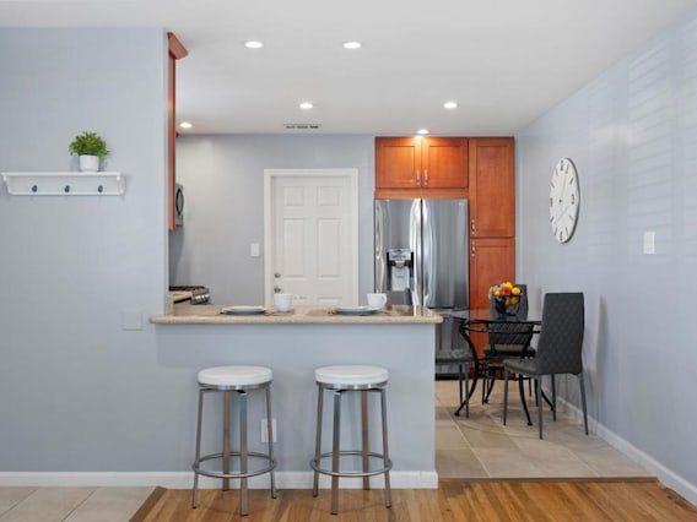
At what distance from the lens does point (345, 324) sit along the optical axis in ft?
12.1

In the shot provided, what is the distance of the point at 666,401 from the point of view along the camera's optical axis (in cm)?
374

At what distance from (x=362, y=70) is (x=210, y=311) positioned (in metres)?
1.79

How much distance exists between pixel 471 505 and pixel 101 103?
270cm

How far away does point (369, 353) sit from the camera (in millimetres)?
3701

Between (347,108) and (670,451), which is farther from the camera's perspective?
(347,108)

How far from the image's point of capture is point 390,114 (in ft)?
19.6

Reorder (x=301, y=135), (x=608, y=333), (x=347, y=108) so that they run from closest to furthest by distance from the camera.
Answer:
(x=608, y=333)
(x=347, y=108)
(x=301, y=135)

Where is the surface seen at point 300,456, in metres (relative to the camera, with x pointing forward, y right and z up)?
(3.71, -0.25, -0.99)

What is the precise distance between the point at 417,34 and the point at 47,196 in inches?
82.4

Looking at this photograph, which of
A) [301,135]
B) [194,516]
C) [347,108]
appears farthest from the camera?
[301,135]

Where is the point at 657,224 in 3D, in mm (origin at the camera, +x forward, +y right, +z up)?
(3841, 1627, 191)

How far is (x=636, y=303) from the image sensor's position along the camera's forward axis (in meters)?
4.11

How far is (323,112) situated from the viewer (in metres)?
5.85

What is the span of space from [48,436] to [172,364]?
0.73 metres

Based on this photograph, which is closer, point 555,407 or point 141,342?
point 141,342

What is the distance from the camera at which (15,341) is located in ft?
12.3

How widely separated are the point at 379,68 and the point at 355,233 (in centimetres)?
254

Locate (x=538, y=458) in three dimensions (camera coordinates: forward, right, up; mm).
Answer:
(4186, 1088, -1137)

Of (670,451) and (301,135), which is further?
(301,135)

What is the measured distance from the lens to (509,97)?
5.41 meters

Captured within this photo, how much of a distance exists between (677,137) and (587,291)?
157cm

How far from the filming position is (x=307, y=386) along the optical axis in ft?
12.2
